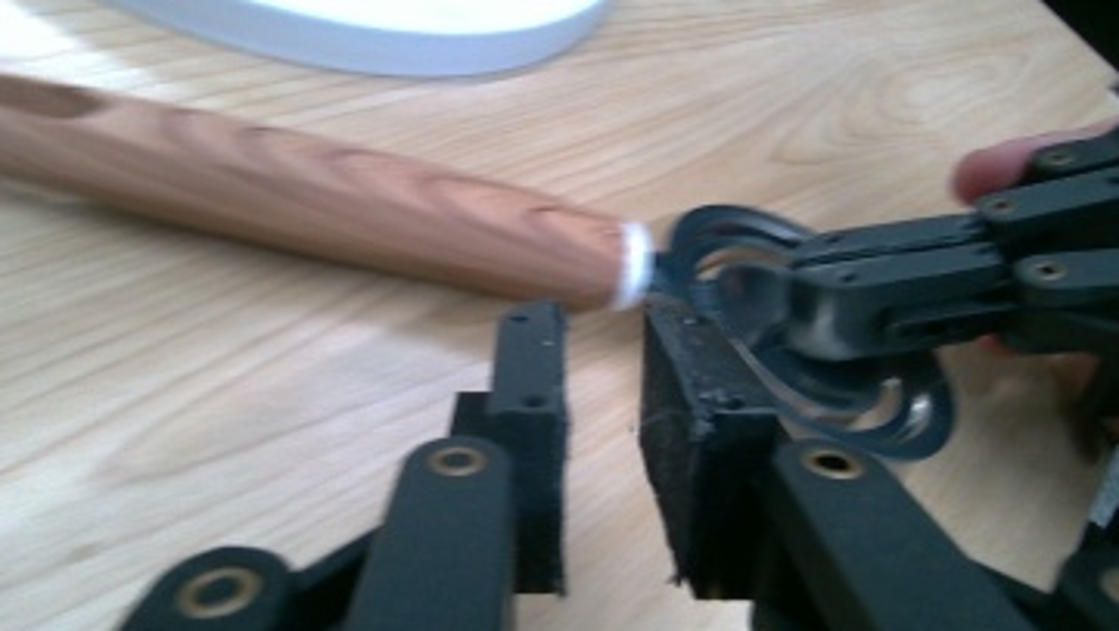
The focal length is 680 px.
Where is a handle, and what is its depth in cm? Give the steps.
Location: (262, 178)
Edges: (240, 237), (265, 128)
Span in the image = √((265 − 240)² + (237 − 128)²) = 112 px
Physical span ≈ 1.9 cm
Depth = focal length × physical span / span in the image = 680 × 1.9 / 112 = 11.5 cm
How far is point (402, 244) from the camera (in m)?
0.117
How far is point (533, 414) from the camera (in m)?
0.073
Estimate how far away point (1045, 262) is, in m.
0.132
